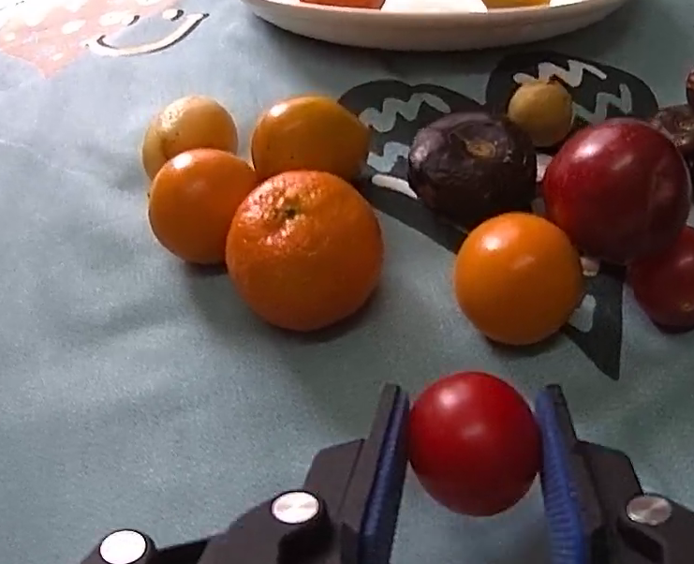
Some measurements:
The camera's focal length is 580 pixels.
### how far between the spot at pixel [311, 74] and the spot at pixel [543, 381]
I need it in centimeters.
~17.9 cm

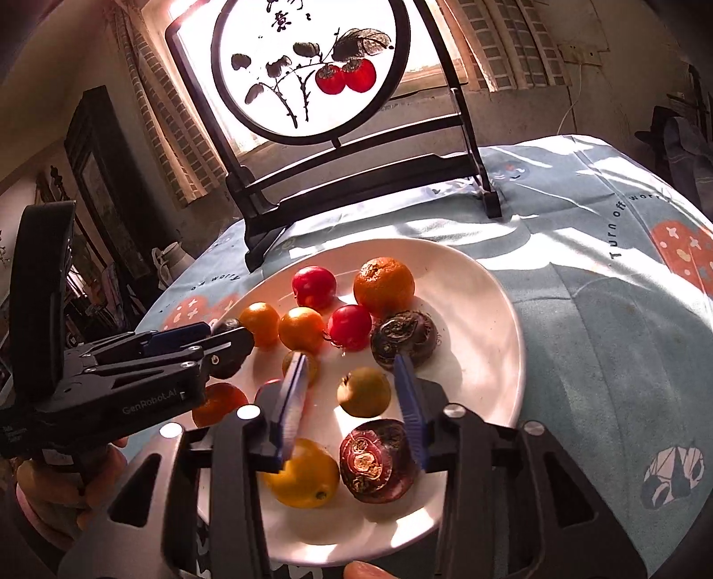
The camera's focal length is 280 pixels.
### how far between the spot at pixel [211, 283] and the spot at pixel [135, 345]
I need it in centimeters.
~28.2 cm

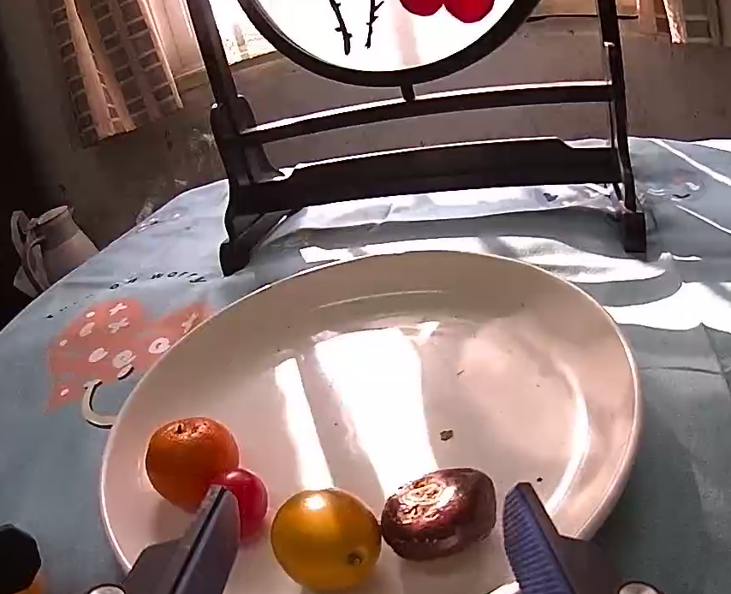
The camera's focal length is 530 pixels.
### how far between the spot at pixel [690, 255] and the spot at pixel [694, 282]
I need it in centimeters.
~3.8 cm

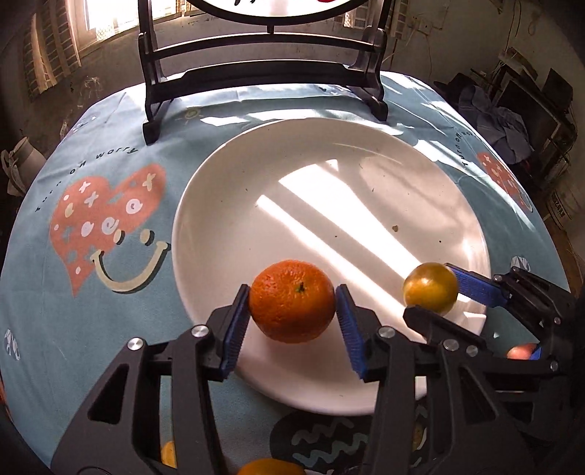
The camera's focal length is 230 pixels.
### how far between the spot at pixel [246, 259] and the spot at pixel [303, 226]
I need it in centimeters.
~5.1 cm

